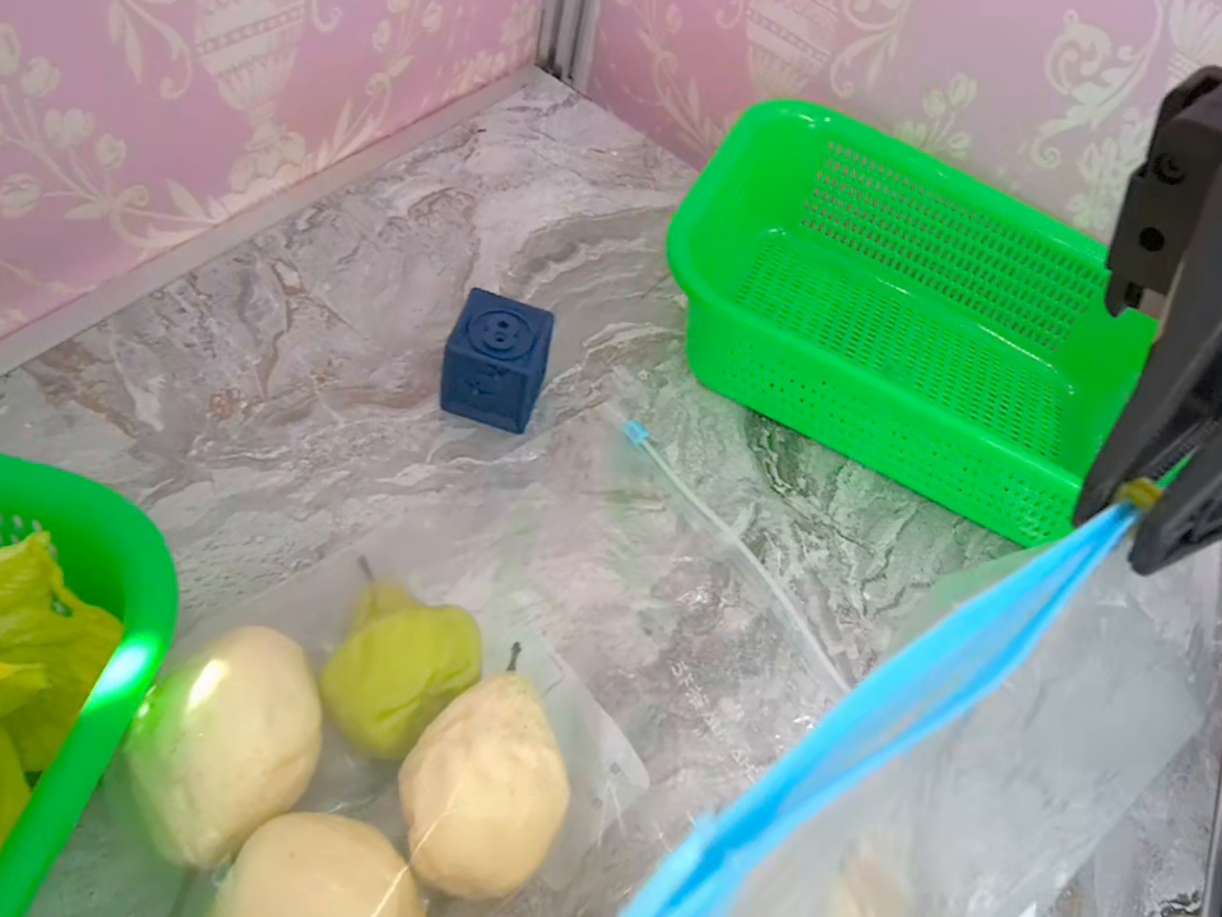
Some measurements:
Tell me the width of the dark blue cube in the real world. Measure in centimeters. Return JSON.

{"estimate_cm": 5.9}

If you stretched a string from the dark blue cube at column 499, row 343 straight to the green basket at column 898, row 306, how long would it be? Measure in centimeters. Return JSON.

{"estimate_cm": 35.5}

